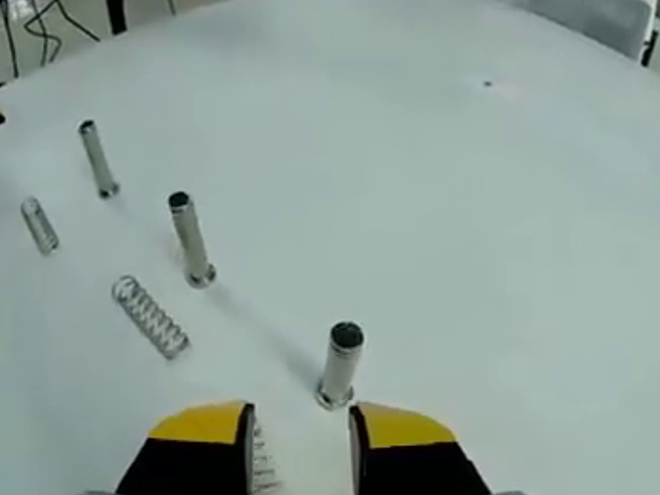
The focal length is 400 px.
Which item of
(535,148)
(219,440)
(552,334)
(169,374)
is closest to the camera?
(219,440)

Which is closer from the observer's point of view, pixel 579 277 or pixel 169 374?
pixel 169 374

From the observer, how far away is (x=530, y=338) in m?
0.213

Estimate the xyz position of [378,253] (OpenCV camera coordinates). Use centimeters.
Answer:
(3.0, 0.3, 25.2)

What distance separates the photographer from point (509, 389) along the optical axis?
0.618 feet

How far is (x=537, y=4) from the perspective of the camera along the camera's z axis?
880 mm

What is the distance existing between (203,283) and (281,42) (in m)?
0.435

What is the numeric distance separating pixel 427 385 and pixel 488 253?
114mm

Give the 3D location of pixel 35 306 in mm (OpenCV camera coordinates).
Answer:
(-177, 36, 194)

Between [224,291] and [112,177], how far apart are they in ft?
0.452

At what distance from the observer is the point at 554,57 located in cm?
63.9

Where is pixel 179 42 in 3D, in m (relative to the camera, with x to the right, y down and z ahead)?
(-0.218, -0.309, 0.515)

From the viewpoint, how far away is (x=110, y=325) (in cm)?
19.4

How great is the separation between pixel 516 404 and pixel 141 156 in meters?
0.330

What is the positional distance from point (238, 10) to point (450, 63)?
38.4 cm

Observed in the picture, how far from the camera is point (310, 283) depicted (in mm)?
230

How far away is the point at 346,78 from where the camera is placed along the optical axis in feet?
1.476

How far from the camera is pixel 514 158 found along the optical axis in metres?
0.363

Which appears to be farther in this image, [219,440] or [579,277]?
[579,277]

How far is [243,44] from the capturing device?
0.512 metres

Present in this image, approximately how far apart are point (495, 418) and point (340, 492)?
85mm

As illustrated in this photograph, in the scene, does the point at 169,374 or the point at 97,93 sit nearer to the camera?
the point at 169,374

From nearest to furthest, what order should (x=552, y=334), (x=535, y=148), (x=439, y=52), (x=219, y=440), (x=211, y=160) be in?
(x=219, y=440)
(x=552, y=334)
(x=211, y=160)
(x=535, y=148)
(x=439, y=52)
